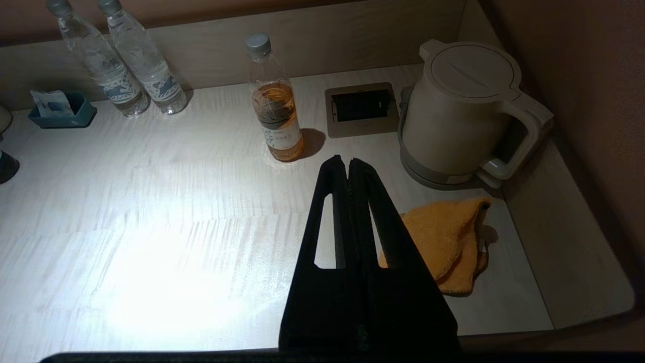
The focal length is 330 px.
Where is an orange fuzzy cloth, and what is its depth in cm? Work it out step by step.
Location: (442, 223)
Opposite edges: (446, 201), (454, 294)
Apparent span = √((454 - 446)² + (294 - 201)²) = 93 px
True span ≈ 12.5 cm
Depth = focal length × true span / apparent span = 330 × 12.5 / 93 = 44.4 cm
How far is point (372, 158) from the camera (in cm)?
57.9
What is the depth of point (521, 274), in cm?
44.8
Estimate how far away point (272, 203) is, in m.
0.553
